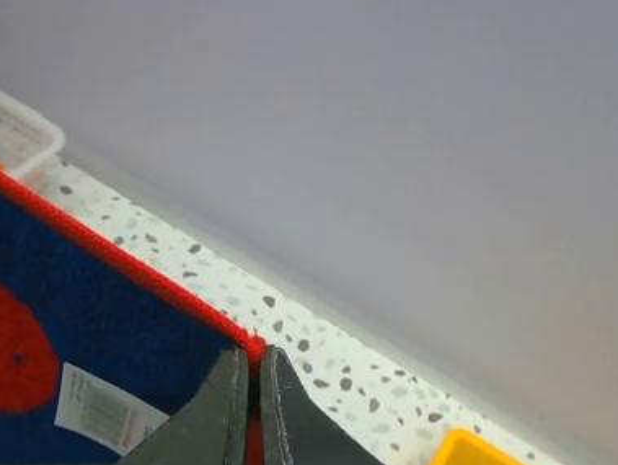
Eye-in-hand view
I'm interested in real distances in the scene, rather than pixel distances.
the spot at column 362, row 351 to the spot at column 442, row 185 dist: 25 centimetres.
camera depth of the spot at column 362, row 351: 81 centimetres.
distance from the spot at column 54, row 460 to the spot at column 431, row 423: 63 centimetres.
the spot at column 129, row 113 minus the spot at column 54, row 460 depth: 69 centimetres.
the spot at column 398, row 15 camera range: 61 centimetres.
